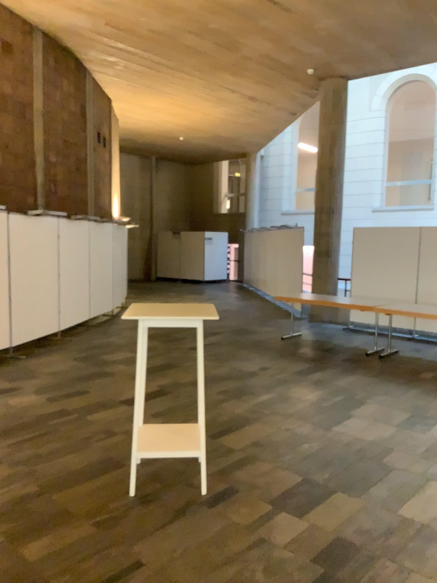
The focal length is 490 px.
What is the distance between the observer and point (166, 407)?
453 cm

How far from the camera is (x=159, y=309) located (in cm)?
319

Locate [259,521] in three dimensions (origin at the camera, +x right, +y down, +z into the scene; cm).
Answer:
(25, 139, 286)

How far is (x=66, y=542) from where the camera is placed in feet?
8.66

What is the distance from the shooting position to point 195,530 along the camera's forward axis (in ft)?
9.07

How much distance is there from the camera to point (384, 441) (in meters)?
4.01

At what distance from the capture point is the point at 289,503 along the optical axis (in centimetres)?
306

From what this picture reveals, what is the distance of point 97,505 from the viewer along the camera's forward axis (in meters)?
2.99

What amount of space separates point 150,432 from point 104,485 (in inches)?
17.3

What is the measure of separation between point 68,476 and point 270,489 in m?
1.38

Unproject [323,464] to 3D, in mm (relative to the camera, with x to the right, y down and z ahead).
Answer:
(777, 1321, 3594)

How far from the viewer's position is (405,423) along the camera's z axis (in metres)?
4.39

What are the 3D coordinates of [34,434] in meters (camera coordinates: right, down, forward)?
(-1.50, 1.23, 4.00)

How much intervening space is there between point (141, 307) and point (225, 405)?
199 centimetres

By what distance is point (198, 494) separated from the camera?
10.3ft
